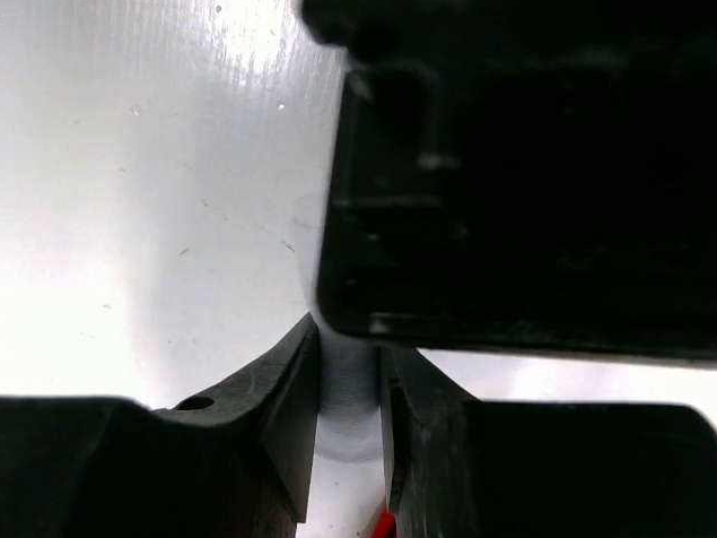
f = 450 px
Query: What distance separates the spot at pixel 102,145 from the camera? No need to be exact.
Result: 15 centimetres
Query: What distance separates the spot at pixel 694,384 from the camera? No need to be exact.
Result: 19 centimetres
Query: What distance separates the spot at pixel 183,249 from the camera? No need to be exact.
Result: 17 centimetres
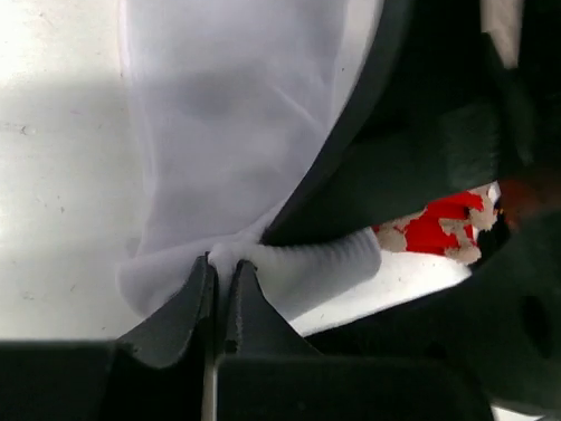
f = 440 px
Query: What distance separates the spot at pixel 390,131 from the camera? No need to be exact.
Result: 11 centimetres
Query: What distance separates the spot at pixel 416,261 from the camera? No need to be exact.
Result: 23 centimetres
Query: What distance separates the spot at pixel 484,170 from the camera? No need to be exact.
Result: 12 centimetres
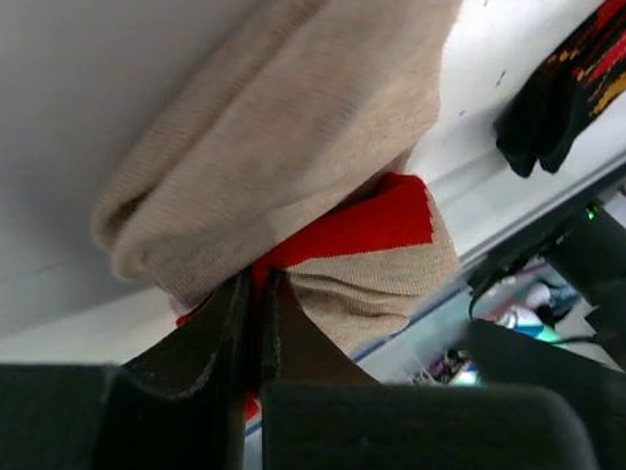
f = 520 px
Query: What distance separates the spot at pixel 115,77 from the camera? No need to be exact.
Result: 8 centimetres
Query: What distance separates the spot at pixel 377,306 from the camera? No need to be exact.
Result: 16 centimetres
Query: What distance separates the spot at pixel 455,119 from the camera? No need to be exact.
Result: 17 centimetres
